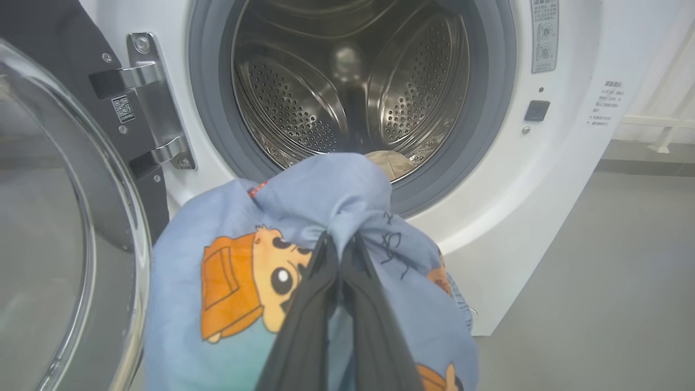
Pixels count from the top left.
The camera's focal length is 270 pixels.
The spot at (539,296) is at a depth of 0.61m.
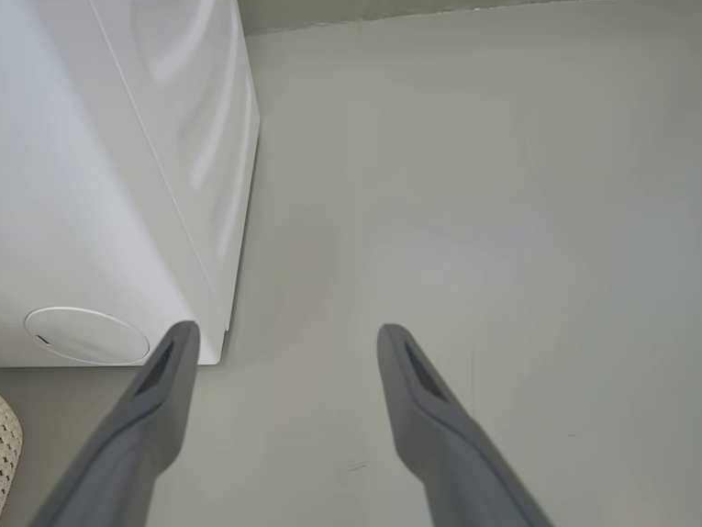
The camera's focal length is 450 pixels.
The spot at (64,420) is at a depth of 0.40m.
